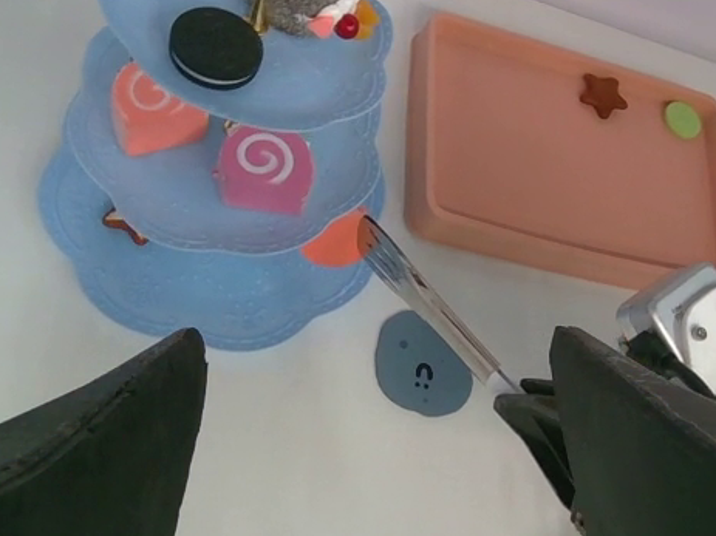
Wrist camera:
[request] From the wrist camera's view, on which side of the gripper, left or right, could another object sit while sharing the black cookie's side?
[reply] left
[request] In the camera's view, would moving the gripper a little to the left bring it sideways nearer to the black cookie?
[reply] yes
